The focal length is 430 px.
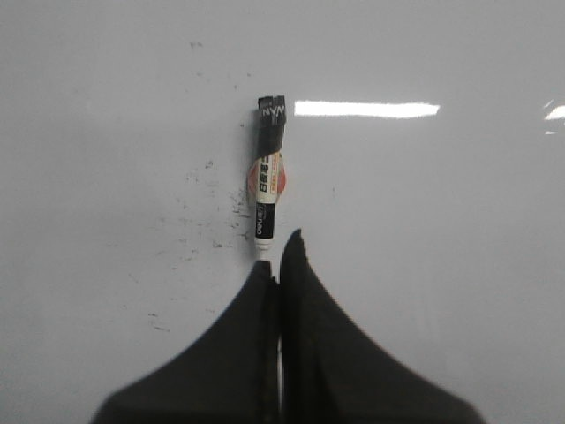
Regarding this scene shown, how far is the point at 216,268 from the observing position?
1.171 feet

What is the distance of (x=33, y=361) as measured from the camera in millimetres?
363

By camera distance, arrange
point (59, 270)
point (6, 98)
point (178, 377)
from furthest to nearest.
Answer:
point (59, 270) > point (6, 98) > point (178, 377)

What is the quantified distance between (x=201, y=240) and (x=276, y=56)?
157mm

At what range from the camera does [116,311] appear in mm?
359

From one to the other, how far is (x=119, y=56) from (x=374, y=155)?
210 millimetres

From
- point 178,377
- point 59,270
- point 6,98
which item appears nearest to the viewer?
point 178,377

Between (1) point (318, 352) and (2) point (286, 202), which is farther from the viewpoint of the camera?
(2) point (286, 202)

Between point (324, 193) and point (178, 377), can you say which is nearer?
point (178, 377)

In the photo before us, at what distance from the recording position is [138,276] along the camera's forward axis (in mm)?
355

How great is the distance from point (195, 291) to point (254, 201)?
91 millimetres

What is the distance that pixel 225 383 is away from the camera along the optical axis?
0.06 metres

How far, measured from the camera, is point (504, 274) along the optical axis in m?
0.37

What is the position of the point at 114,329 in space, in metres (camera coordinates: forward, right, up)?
(0.362, -0.140, -0.114)

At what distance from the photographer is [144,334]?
0.36m

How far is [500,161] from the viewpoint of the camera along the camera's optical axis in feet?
1.16

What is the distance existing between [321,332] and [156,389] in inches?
1.30

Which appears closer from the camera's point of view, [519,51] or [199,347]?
[199,347]

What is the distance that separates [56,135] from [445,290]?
0.34 m

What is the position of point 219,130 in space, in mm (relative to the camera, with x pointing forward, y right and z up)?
(338, -50, 48)

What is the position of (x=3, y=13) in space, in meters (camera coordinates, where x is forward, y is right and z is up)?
(0.315, -0.203, 0.129)

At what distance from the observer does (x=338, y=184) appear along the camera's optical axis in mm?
350

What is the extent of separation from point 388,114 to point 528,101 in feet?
0.36
